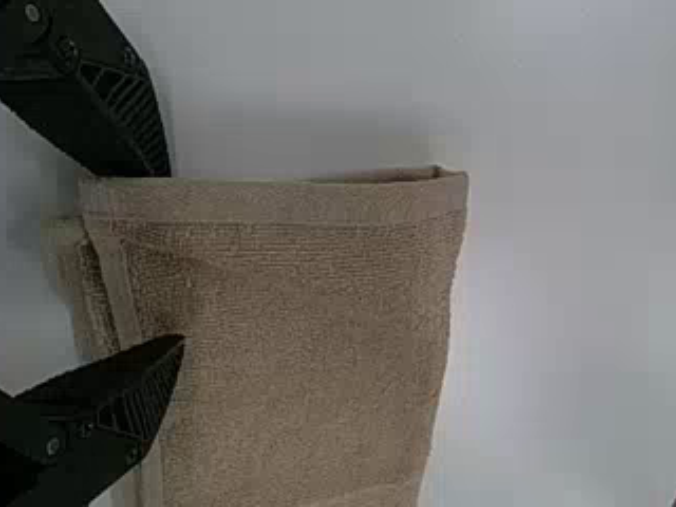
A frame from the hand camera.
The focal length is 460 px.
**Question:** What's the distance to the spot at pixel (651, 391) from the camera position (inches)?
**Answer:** 14.9 inches

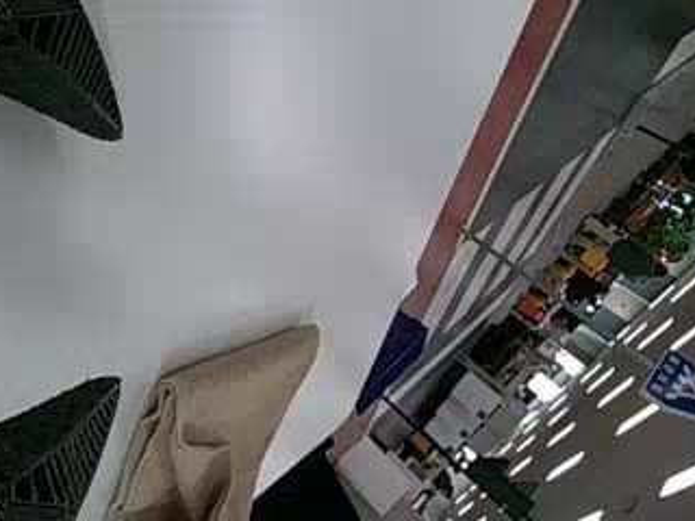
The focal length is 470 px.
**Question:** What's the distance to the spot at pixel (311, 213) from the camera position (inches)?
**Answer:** 14.8 inches

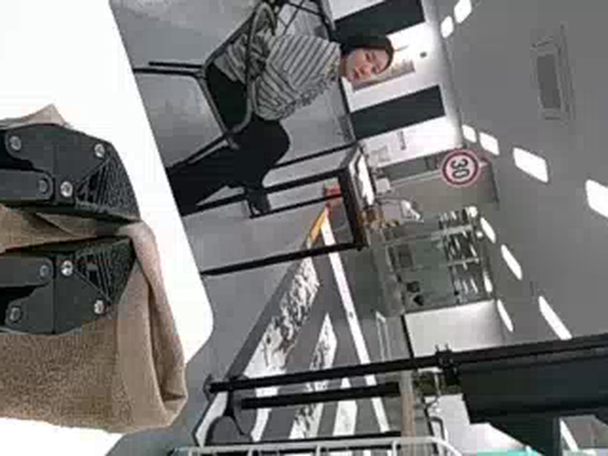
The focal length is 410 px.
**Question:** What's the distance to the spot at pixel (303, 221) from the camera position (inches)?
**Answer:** 178.3 inches

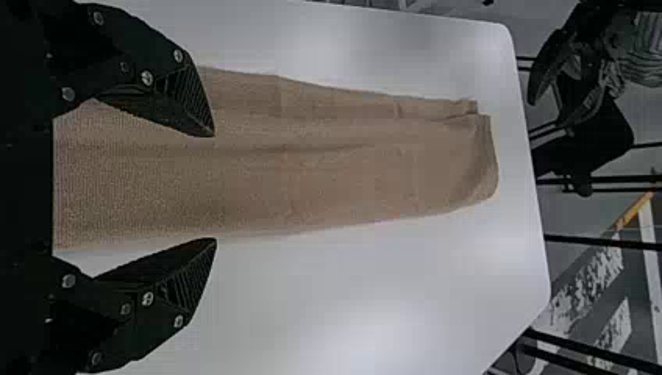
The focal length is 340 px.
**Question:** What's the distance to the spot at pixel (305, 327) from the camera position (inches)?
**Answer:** 15.2 inches

